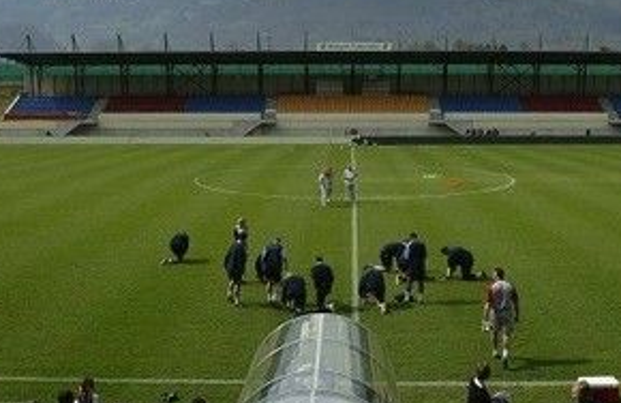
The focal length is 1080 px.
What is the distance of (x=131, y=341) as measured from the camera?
68.3 feet

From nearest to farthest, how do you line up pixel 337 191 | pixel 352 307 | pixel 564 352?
pixel 564 352 < pixel 352 307 < pixel 337 191

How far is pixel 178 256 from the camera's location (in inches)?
1113

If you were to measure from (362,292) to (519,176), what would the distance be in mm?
28124

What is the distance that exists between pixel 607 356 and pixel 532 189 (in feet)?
83.9

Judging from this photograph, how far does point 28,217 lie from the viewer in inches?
1468

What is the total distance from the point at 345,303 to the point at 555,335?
4.97 m

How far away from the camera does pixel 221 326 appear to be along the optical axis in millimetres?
21952

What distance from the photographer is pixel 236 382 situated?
17998 mm

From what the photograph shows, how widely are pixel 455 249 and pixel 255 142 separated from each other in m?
51.8

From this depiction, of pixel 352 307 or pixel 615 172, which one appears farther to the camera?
pixel 615 172

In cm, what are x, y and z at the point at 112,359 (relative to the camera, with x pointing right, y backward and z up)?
(-353, -1961, -280)

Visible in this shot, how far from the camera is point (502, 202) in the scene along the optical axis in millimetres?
40570

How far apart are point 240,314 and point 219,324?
1015 millimetres

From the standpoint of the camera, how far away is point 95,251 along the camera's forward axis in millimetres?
30323

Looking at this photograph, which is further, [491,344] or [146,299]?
[146,299]

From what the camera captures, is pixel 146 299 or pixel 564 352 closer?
pixel 564 352

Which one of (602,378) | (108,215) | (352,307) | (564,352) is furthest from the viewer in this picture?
(108,215)

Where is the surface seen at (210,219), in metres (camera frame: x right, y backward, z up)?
(-3.35, -36.74, -0.60)

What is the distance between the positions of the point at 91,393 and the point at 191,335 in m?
8.49

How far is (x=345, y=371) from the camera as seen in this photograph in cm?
796

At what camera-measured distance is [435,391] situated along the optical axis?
17.5 metres

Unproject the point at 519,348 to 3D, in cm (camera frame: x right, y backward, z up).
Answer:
(388, -2016, -272)
